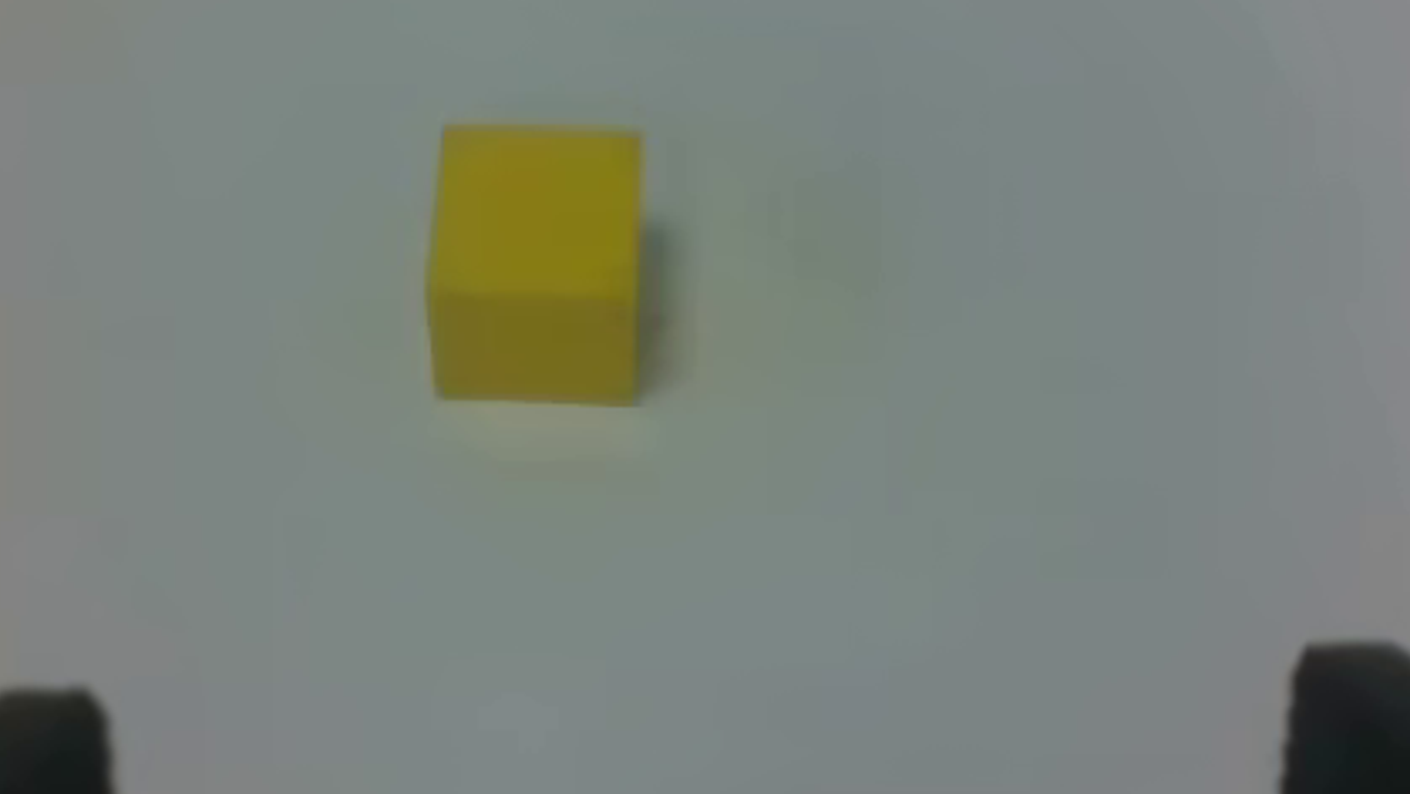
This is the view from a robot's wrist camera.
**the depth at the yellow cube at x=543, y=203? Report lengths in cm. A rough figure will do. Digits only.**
39

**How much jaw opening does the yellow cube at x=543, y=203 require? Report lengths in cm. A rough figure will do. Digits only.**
4

